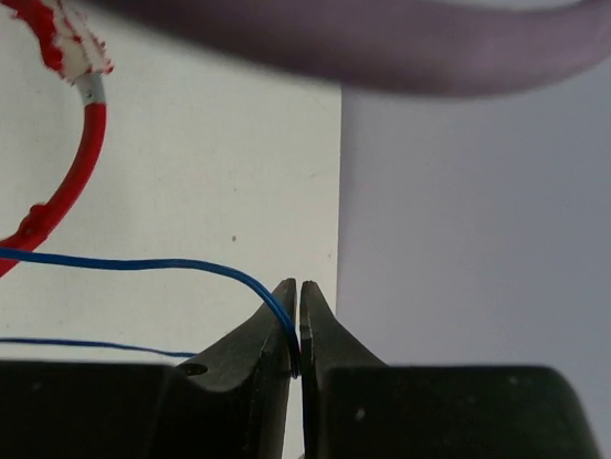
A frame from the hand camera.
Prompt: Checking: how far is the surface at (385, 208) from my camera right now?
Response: 62.3cm

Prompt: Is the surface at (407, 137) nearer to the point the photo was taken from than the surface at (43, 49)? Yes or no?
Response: no

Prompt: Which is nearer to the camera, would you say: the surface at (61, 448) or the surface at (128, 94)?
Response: the surface at (61, 448)

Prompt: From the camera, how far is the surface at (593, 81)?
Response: 44.3cm

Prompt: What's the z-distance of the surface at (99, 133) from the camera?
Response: 20.2cm

